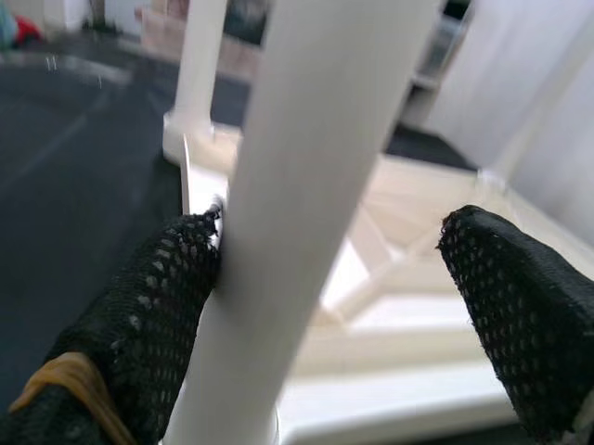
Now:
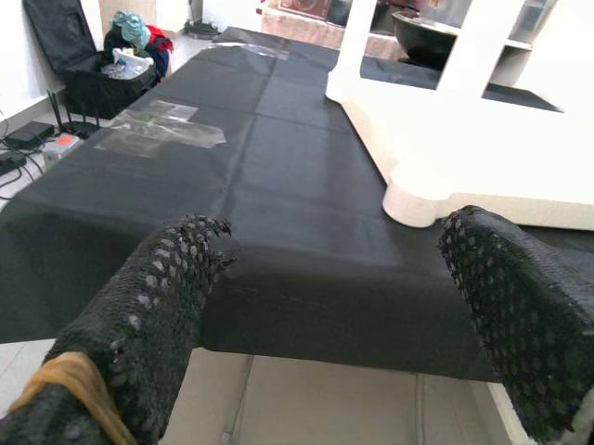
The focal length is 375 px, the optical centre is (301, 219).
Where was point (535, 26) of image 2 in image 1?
[442, 63]
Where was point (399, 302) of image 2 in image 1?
out of view
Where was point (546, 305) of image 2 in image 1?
on the gripper
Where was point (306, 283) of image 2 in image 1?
out of view
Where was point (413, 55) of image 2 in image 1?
hidden
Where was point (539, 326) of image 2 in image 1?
on the gripper
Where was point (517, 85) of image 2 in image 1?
[428, 127]
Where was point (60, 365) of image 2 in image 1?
on the gripper
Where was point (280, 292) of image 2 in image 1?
out of view
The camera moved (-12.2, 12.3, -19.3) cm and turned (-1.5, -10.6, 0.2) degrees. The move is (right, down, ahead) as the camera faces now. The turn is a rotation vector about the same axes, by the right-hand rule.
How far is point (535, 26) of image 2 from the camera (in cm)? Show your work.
Same point in image 1: (442, 63)
Lens distortion: small
Corrected for the turn = (442, 63) rotated by (1.5, 10.6, -0.2) degrees = (530, 35)
Parallax in y = 35 - 26 = 9 px, too small to triangulate
Estimated depth: about 98.8 cm
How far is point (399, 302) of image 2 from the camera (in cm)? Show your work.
Same point in image 1: out of view, so can't triangulate
Estimated depth: about 27.2 cm
